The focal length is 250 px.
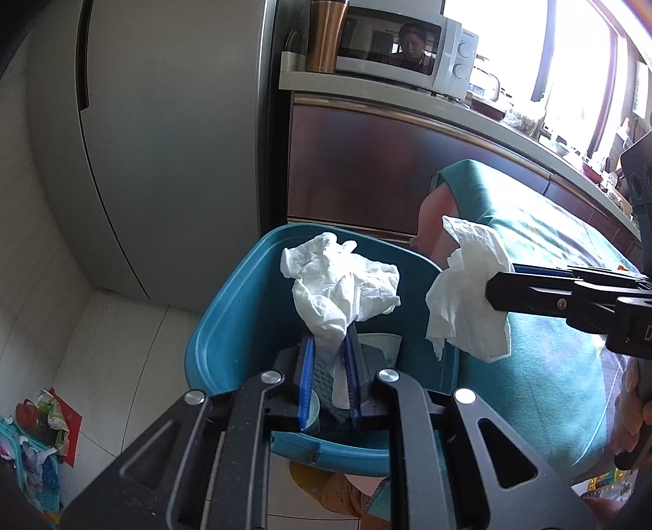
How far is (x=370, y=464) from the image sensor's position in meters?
0.107

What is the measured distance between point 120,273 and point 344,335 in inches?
39.29

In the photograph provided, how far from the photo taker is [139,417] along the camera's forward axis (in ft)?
1.786

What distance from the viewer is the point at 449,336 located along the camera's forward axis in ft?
0.333

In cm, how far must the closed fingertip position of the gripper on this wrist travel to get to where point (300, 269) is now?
3.7

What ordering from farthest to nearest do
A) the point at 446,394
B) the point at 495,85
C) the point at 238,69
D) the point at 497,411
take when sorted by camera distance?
the point at 495,85, the point at 238,69, the point at 497,411, the point at 446,394

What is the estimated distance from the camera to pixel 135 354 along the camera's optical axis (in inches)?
27.17

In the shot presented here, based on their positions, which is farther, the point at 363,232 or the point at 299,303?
the point at 363,232

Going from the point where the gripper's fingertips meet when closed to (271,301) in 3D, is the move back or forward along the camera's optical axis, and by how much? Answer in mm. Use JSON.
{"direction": "forward", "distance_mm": 133}

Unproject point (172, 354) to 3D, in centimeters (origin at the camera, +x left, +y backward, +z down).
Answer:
(55.3, -73.0, 32.3)

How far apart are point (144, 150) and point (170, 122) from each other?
0.348 ft

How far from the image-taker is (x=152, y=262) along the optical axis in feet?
2.146

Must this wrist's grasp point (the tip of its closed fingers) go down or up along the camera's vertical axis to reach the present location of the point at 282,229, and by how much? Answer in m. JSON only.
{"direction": "up", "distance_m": 0.068}

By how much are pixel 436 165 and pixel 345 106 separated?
0.245 metres

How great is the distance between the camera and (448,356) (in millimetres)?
171

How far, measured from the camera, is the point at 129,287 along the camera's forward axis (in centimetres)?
76.8

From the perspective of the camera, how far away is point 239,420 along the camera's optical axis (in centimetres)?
5.8

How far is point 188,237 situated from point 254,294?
0.469 metres

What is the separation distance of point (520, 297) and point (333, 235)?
0.384 feet

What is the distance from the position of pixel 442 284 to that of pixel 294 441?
119 mm

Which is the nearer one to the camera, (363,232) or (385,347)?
(385,347)

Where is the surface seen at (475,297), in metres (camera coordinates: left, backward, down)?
(-0.071, -0.105, 0.016)

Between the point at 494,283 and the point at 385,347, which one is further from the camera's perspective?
the point at 385,347

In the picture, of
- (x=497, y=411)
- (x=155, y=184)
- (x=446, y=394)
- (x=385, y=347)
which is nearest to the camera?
(x=446, y=394)

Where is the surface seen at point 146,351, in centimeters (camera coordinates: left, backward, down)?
(67.1, -71.2, 32.4)

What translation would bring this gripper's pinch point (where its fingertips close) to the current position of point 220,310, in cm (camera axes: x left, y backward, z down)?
(8.1, -4.6, 0.1)

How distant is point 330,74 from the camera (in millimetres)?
439
